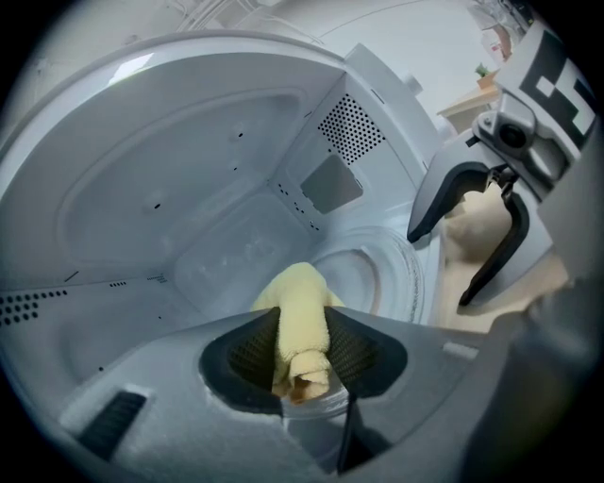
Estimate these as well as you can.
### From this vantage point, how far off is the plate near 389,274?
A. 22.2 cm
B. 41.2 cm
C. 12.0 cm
C

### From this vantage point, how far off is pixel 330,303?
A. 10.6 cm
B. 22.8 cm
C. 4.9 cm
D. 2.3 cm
A

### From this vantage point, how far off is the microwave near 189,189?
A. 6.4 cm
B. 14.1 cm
B

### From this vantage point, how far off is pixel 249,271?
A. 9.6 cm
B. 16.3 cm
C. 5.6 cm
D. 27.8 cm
D

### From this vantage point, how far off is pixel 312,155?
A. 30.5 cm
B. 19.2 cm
B

